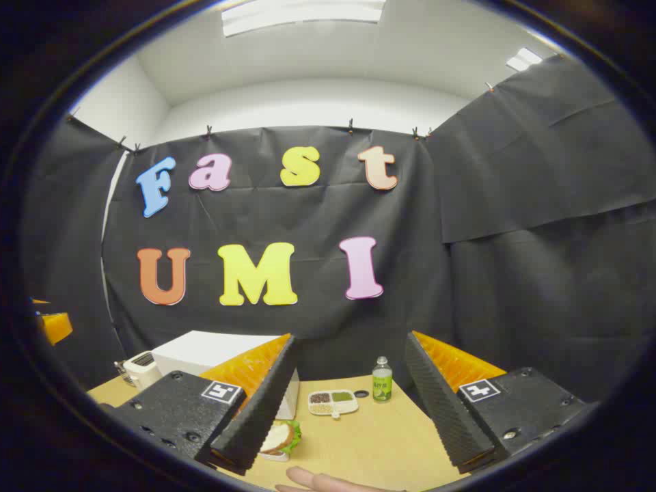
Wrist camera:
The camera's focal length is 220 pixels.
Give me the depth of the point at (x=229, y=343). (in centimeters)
64.2
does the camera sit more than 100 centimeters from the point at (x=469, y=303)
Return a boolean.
false
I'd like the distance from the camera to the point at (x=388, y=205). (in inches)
39.3
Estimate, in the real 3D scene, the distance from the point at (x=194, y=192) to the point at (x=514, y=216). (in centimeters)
141.1
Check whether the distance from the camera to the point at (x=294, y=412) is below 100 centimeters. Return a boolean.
true
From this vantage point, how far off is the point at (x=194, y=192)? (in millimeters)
921
